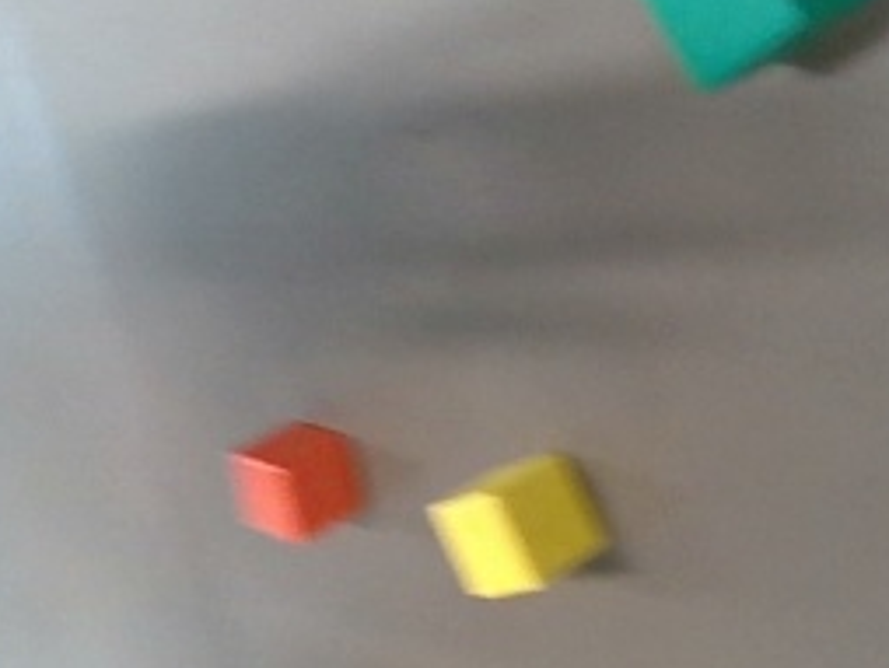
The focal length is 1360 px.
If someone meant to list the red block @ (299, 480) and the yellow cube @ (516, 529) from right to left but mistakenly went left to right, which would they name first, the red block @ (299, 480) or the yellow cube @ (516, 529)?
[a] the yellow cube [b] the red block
[b]
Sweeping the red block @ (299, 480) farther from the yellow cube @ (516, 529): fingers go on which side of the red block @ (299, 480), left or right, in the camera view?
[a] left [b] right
[b]
